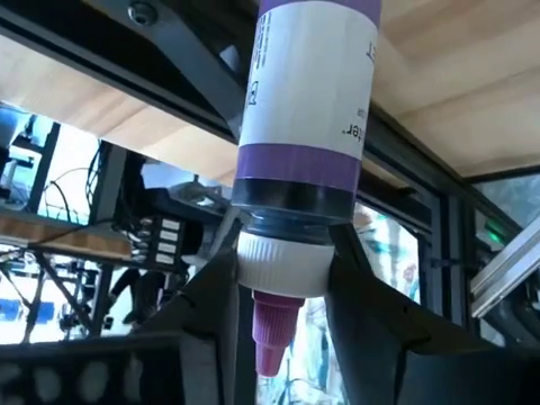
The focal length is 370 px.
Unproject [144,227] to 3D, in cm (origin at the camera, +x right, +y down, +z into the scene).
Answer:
(-44.7, 9.0, 127.9)

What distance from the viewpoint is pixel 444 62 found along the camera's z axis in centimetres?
17.2

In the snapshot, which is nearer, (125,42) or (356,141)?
(356,141)

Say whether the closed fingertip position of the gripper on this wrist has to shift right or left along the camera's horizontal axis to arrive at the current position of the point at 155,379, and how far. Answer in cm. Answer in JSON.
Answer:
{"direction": "left", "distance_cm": 1.8}

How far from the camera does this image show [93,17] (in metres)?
0.146

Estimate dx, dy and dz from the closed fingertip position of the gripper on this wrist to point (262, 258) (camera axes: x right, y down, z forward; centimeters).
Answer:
(-0.8, -0.5, -1.3)

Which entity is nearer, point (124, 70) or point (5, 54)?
point (124, 70)

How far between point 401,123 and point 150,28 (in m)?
0.164

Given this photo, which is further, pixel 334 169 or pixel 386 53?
pixel 386 53

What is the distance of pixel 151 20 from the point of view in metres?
0.115

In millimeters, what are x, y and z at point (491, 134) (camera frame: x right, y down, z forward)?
(141, -43, 236)

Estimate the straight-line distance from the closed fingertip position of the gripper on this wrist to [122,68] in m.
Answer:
0.114

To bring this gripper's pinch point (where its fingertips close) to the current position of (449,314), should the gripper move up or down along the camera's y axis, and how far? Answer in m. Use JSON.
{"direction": "down", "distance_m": 0.060}

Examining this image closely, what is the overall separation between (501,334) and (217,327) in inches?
17.97

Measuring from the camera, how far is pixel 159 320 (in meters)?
0.064

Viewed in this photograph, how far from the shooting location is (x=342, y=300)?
9.5cm

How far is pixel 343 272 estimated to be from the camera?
0.097 m

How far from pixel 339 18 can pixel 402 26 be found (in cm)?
7.5

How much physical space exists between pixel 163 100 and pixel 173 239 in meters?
1.209

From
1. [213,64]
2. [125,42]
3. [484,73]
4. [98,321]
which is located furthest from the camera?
[98,321]

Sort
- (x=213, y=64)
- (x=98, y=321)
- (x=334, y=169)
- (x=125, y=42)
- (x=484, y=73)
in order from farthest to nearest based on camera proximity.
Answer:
(x=98, y=321)
(x=484, y=73)
(x=125, y=42)
(x=213, y=64)
(x=334, y=169)

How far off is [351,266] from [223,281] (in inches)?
1.38

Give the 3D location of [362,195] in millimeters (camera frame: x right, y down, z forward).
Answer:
(73, -6, 293)

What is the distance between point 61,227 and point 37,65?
0.832m

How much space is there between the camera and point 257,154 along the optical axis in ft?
0.315

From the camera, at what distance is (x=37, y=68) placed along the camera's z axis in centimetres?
18.9

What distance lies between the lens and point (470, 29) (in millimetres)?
152
